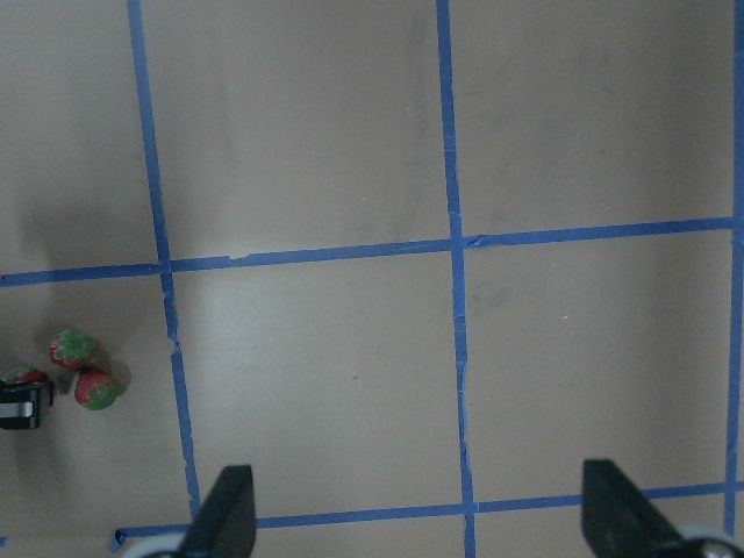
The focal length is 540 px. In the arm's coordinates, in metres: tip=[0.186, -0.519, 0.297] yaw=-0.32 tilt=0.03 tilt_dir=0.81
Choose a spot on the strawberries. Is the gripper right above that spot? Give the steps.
Strawberries: pixel (74, 348)
Spot straight below the gripper: (387, 320)
Error right in the image: about -0.255 m
Error up in the image: about -0.014 m
Image right, in the arm's axes = (cos(yaw), sin(yaw)) = (cos(-0.32), sin(-0.32)) = (0.949, -0.315)
Image up, in the arm's axes = (-sin(yaw), cos(yaw)) = (0.315, 0.949)
Move = error right * image right + error up * image up = -0.255 * (0.949, -0.315) + (-0.014) * (0.315, 0.949) = (-0.246, 0.067) m
Target = tip + move = (0.186, -0.519) + (-0.246, 0.067) = (-0.060, -0.452) m
Length of the move = sqrt((-0.246)^2 + 0.067^2) = 0.255 m
Lined up (within 0.02 m)? 0.255 >= 0.02, so no
